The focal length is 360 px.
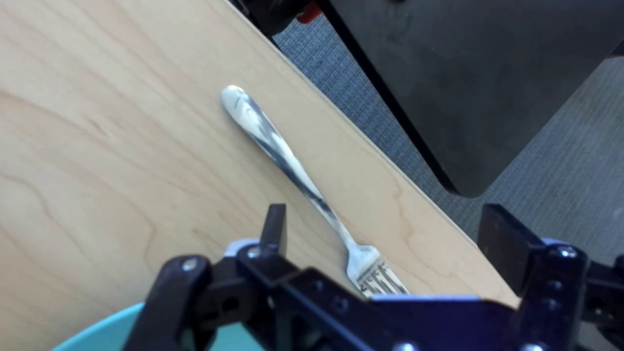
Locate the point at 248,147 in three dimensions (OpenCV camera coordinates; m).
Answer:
(-0.035, -0.015, 0.186)

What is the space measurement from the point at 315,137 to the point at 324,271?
0.078 meters

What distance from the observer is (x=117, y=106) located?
164 millimetres

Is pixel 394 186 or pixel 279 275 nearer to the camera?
pixel 279 275

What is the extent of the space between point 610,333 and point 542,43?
0.252 m

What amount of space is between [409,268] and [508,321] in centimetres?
15.3

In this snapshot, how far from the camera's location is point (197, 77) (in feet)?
0.572

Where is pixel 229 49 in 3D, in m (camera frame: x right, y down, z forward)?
(-0.043, -0.064, 0.178)

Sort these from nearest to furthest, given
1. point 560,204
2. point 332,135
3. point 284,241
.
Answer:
1. point 284,241
2. point 332,135
3. point 560,204

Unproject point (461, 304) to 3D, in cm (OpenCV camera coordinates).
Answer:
(3.8, 3.3, 9.4)

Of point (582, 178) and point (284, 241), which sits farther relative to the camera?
point (582, 178)

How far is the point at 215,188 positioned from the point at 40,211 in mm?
74

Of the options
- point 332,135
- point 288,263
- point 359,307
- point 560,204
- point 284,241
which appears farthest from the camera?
point 560,204

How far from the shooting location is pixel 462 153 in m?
0.270

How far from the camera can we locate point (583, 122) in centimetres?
132.4

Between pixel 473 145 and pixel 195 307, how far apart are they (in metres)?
0.241

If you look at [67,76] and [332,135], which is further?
[332,135]

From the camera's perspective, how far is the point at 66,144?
0.158 metres

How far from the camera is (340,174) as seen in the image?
20.6 cm

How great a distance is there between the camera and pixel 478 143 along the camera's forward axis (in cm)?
27.4

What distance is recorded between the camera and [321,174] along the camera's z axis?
0.202 metres

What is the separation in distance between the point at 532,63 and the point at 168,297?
0.311 metres

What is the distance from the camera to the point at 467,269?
248 mm
